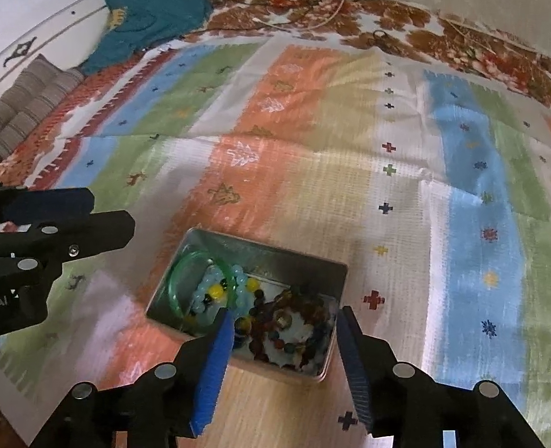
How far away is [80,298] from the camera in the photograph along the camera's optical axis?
0.268 m

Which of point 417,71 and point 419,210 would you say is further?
point 417,71

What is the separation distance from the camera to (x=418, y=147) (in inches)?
14.66

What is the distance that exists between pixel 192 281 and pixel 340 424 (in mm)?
182

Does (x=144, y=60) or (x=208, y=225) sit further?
(x=144, y=60)

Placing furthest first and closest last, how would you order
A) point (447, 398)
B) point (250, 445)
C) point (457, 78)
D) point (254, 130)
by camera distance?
1. point (457, 78)
2. point (254, 130)
3. point (250, 445)
4. point (447, 398)

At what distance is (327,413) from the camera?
7.70 inches

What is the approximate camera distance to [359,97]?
0.453m

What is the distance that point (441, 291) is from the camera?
255 mm

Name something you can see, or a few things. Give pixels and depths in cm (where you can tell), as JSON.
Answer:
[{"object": "striped folded cloth", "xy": [23, 115]}, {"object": "green bangle", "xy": [186, 283]}, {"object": "small metal tin", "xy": [333, 278], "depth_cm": 22.9}, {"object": "dark bead bracelet", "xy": [291, 330]}]

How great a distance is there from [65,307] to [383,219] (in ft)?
1.256

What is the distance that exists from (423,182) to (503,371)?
239 mm

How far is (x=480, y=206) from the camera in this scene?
0.306m

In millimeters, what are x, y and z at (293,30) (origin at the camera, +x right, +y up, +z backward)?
(40, 524, -662)

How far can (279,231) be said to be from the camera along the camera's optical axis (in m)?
0.317

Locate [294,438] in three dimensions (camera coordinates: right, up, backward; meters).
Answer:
(0.014, -0.169, -0.186)

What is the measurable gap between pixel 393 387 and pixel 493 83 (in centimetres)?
78.2

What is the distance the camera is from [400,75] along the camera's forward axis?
0.495 m
